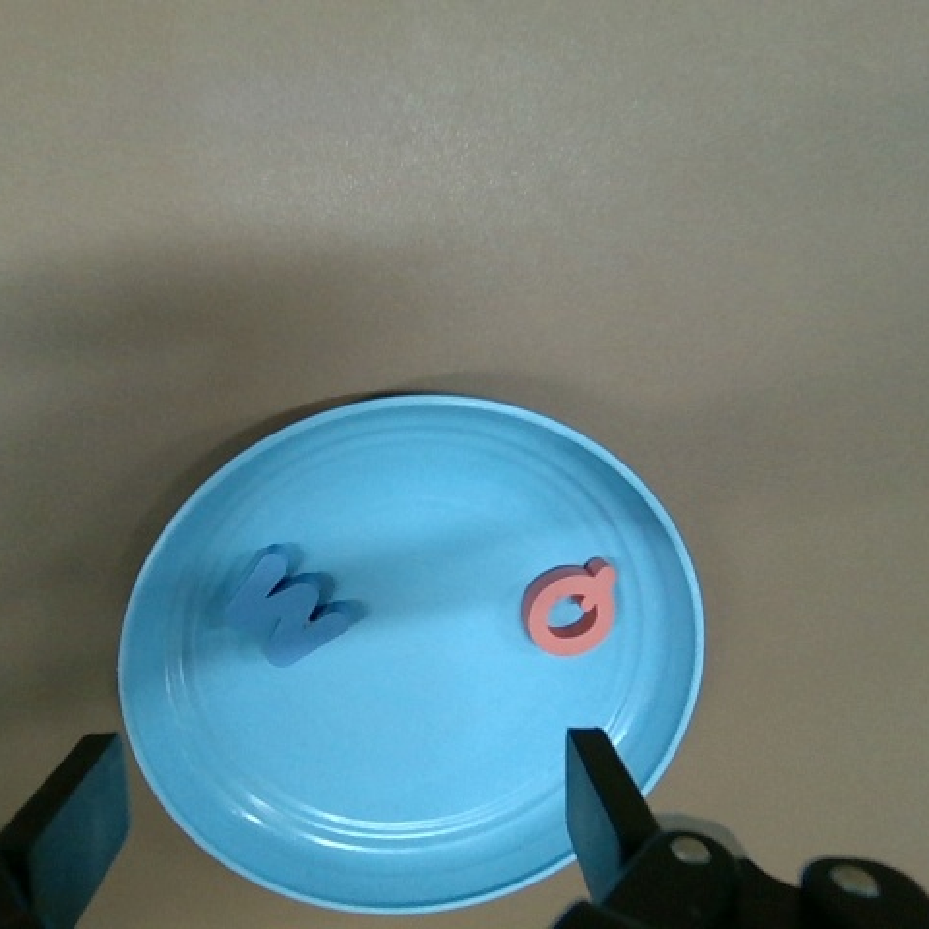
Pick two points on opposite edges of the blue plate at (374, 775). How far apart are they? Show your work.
Actual span ≈ 19.4 cm
Edge pixels: (197, 843), (617, 463)
Span in the image = √((617 − 197)² + (843 − 463)²) = 566 px
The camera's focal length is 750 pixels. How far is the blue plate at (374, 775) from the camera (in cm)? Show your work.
Distance from the camera = focal length × actual span ÷ span in the image = 750 × 19.4 ÷ 566 = 25.7 cm
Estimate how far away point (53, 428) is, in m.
0.241
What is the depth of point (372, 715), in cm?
27.8
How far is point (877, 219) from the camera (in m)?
0.247
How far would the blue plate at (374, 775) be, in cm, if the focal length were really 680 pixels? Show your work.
Distance from the camera = focal length × actual span ÷ span in the image = 680 × 19.4 ÷ 566 = 23.3 cm
